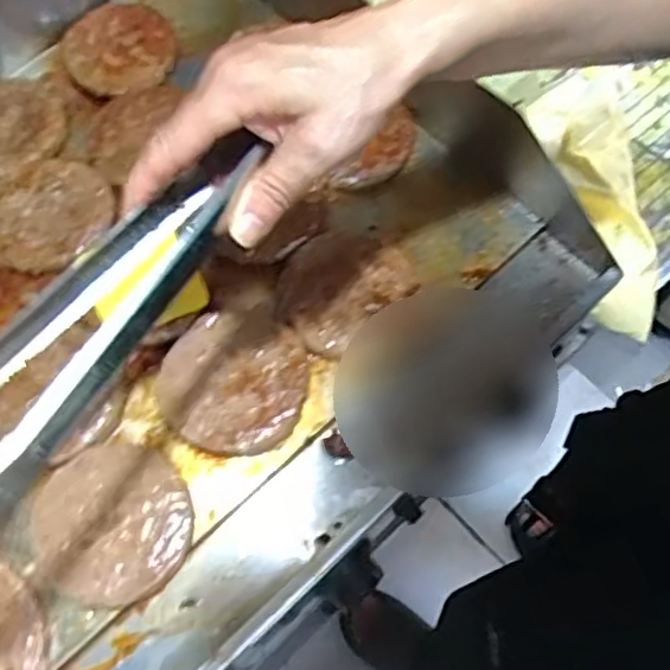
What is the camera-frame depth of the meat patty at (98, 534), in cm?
45.7
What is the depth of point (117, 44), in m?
0.596
